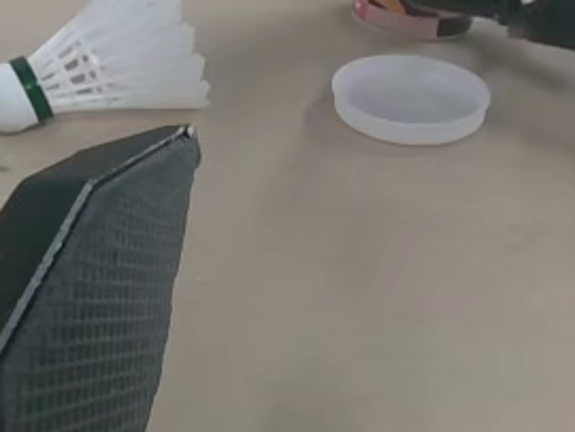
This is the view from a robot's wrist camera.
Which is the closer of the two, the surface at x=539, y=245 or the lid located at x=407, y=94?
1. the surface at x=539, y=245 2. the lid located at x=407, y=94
1
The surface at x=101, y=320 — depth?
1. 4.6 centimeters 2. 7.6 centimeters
2
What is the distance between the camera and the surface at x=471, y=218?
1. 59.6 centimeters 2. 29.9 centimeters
2
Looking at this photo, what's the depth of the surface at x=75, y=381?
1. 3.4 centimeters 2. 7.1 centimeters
2
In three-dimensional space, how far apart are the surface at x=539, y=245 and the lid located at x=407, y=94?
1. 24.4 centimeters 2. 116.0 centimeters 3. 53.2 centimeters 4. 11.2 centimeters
4
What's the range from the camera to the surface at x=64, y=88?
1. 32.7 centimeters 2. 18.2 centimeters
1
